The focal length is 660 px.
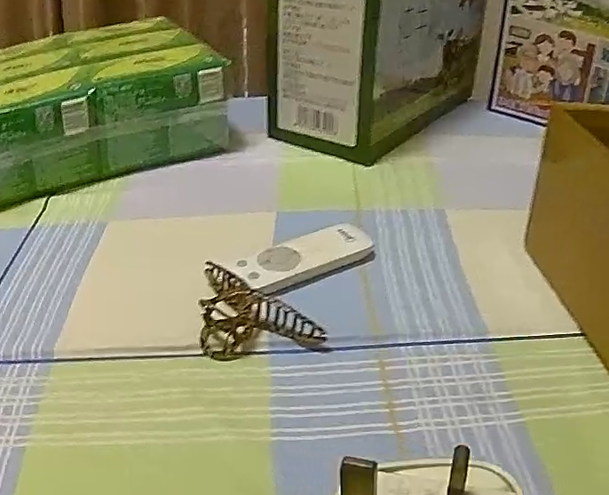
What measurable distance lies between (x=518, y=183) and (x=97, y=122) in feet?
1.320

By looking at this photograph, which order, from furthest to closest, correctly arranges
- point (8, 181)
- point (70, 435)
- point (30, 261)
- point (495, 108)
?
point (495, 108)
point (8, 181)
point (30, 261)
point (70, 435)

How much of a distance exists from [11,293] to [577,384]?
41.2 centimetres

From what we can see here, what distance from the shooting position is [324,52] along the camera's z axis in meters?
0.610

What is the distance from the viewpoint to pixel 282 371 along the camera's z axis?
1.330 ft

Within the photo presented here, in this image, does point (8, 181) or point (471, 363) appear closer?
point (471, 363)

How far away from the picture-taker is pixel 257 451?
351mm

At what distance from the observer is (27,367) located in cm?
40.8

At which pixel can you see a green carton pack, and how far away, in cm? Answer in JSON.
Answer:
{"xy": [90, 111], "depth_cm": 57.5}

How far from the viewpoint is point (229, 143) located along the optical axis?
685 millimetres

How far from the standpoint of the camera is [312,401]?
382mm

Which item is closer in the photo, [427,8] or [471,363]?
[471,363]

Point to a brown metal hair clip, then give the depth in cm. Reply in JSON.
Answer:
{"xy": [250, 315], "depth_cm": 44.5}

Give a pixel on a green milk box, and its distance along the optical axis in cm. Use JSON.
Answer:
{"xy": [371, 46], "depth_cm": 57.9}

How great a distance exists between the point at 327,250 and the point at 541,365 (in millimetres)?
177

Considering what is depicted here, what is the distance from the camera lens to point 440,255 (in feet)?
1.684

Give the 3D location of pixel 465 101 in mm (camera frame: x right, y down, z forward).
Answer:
(197, -188, 811)

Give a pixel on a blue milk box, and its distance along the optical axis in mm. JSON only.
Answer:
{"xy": [601, 19], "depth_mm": 653}

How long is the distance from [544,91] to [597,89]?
64mm

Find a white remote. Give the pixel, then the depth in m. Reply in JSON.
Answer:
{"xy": [304, 258], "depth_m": 0.482}

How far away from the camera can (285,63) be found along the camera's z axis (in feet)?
2.105

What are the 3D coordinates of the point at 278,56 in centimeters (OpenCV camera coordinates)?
(-3.1, -19.0, 64.3)
